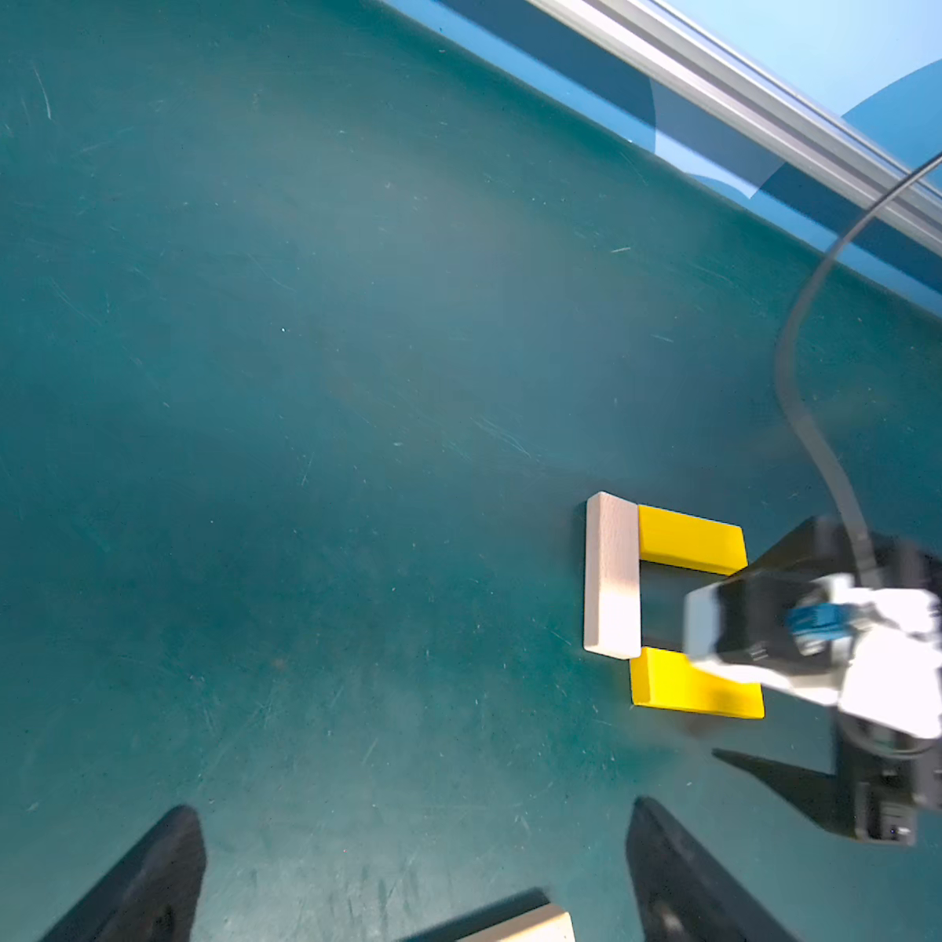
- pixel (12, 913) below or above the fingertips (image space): Below.
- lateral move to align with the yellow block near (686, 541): 6.4 in to the right.
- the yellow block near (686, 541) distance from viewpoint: 12.5 in.
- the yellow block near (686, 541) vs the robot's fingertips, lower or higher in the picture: Higher.
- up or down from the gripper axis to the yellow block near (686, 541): Down.
